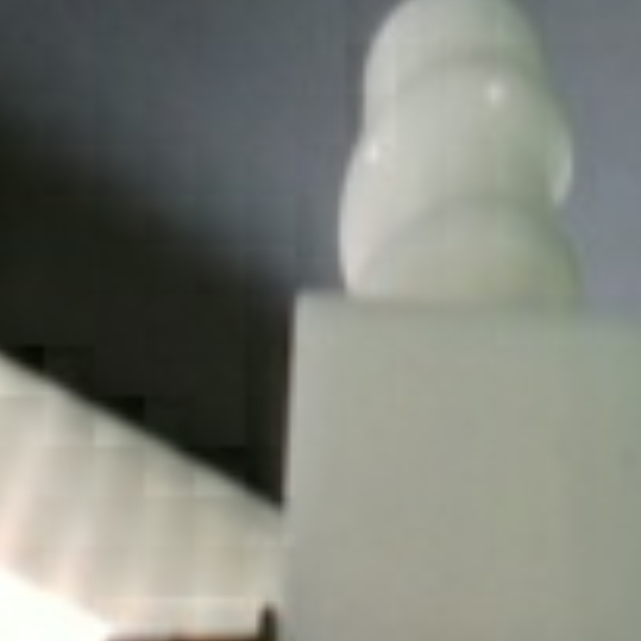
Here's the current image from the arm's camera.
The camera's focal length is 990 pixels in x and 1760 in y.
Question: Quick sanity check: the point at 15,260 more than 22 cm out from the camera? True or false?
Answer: False

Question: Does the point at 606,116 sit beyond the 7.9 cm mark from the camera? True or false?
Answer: True

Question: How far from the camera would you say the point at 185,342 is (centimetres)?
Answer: 17.7 cm

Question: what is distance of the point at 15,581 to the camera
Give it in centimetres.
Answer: 15.7 cm

